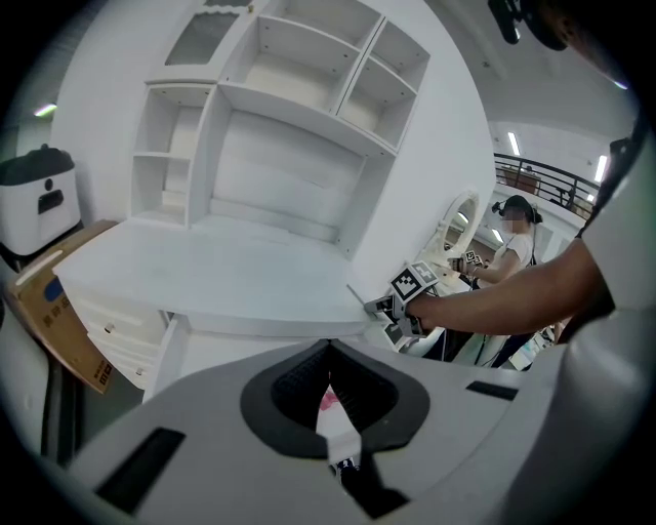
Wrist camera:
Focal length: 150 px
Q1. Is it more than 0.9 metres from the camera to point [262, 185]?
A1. No.

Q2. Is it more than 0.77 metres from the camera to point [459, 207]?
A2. Yes.

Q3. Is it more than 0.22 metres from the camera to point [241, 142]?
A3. Yes.

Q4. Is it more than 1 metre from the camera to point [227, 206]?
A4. No.

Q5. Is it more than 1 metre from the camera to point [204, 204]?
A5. No.

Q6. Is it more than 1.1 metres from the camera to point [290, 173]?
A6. No.

